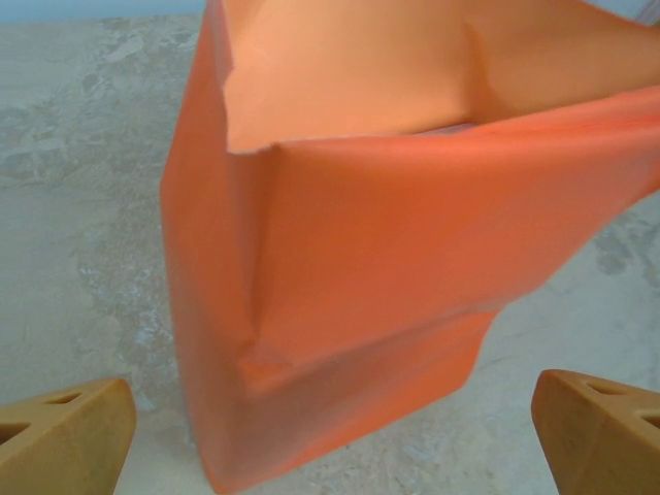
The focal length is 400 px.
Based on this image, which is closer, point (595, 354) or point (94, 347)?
point (94, 347)

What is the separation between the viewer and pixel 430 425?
253 millimetres

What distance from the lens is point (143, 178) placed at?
302mm

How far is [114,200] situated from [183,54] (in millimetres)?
196

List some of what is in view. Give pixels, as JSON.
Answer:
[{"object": "creased paper", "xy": [392, 258]}]

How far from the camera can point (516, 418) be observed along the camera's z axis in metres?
0.271

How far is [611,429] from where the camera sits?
0.069 m

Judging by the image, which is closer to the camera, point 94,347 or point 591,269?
point 94,347

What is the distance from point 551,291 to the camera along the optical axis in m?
0.347

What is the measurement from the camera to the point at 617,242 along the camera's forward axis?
16.15 inches

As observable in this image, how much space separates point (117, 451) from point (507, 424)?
256 millimetres

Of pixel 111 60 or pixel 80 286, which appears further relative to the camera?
pixel 111 60

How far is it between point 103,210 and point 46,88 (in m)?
0.139

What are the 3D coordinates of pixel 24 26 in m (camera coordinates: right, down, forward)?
(-0.275, -0.199, 0.363)

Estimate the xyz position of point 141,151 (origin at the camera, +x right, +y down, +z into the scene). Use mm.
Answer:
(-146, -74, 317)

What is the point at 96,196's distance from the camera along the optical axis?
0.283m

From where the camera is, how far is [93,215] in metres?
0.274

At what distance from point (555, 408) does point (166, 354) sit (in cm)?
21.0
